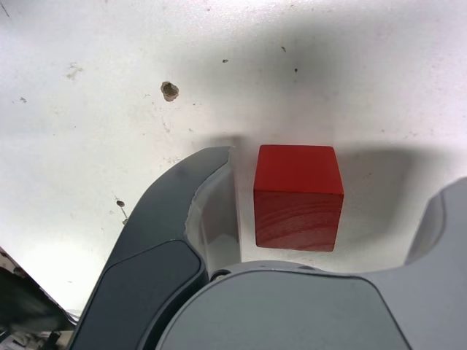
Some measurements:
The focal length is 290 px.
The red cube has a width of 3.7 centimetres.
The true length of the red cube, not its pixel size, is 5.3 centimetres.
